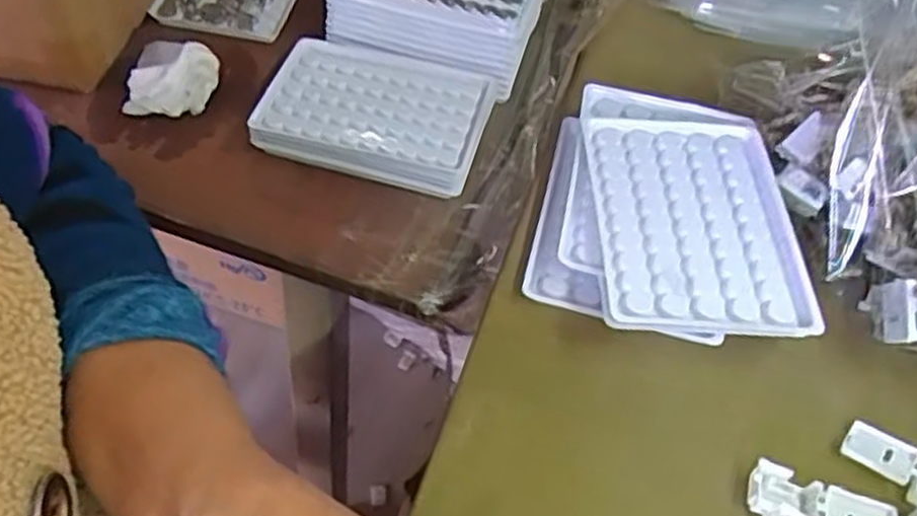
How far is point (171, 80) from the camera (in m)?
0.49
